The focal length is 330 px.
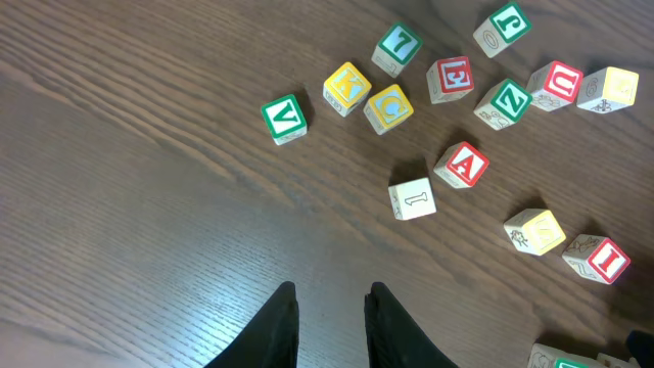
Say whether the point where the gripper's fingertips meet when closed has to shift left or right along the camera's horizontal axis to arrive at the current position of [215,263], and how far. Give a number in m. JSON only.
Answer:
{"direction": "left", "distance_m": 0.101}

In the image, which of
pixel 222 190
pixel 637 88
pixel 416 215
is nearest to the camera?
pixel 416 215

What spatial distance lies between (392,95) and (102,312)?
0.314m

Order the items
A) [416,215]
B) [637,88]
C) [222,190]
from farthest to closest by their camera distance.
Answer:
[637,88]
[222,190]
[416,215]

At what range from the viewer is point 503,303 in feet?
1.007

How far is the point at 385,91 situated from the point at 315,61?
3.02 inches

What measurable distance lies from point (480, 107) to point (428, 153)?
62mm

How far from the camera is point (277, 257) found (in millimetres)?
298

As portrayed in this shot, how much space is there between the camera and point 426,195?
0.278 metres

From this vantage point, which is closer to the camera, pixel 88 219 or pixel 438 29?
pixel 88 219

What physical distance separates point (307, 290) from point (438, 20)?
0.284m

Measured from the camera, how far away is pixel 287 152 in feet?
0.997

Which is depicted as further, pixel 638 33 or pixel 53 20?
pixel 638 33

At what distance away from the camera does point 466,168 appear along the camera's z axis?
0.281 meters

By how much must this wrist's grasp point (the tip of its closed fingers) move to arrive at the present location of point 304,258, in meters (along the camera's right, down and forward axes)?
(-0.022, 0.032, 0.204)

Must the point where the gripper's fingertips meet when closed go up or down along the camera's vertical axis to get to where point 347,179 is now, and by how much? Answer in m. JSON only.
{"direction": "up", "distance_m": 0.039}

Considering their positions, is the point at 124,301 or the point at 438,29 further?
the point at 438,29

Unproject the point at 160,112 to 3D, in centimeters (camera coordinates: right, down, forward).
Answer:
(-15.3, -6.5, 30.0)

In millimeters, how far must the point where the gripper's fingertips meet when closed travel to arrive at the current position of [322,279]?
211

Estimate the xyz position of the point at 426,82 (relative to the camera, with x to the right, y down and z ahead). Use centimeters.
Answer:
(9.2, -9.7, 31.5)

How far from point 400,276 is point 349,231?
0.062 m

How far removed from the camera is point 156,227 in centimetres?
29.4

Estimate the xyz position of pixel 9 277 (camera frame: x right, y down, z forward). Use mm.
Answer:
(-277, 81, 285)

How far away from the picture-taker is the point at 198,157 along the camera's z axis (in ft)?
0.982

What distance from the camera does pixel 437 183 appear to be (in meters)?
0.310

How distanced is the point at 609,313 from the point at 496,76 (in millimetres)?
250

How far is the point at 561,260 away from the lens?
0.312 meters
